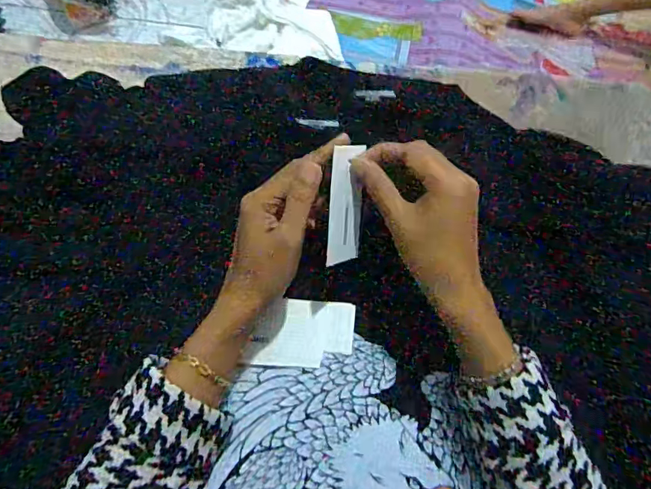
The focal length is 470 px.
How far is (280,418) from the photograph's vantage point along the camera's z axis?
381 mm

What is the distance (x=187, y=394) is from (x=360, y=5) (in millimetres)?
1006

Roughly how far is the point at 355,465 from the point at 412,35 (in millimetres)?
924

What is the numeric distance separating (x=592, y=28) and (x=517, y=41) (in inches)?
7.62

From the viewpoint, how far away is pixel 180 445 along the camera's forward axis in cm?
33.5

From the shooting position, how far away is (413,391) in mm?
388

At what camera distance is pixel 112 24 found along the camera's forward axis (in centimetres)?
102.9

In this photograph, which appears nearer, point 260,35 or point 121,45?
point 121,45

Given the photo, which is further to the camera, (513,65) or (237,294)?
(513,65)

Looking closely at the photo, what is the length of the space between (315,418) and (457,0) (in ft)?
3.368

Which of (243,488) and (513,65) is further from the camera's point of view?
(513,65)

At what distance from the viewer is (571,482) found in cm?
31.1

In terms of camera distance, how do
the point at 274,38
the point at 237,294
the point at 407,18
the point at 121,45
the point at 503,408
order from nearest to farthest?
the point at 503,408
the point at 237,294
the point at 121,45
the point at 274,38
the point at 407,18

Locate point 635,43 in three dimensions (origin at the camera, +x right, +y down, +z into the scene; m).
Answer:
(0.685, -0.443, 0.982)

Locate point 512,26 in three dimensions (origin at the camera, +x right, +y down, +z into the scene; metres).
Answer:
(0.447, -0.518, 1.068)

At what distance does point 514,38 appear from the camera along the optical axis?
1.032 metres

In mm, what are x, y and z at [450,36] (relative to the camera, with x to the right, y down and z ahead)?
(278, -462, 1002)

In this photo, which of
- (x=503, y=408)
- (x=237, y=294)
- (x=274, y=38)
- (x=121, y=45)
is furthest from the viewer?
(x=274, y=38)

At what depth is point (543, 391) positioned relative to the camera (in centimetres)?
31.9

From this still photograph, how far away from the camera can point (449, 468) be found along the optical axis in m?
0.372

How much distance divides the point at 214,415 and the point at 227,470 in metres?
0.055

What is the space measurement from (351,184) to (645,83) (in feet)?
2.941

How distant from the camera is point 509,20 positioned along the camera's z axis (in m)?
1.074
